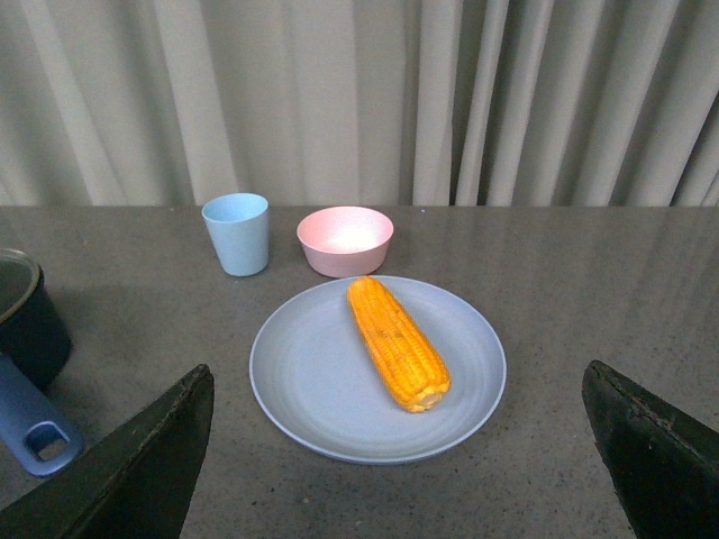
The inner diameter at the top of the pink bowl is 112 millimeters.
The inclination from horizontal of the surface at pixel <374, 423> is 2 deg.
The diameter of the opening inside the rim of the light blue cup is 70 millimeters.
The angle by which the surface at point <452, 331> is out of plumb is 68 deg.
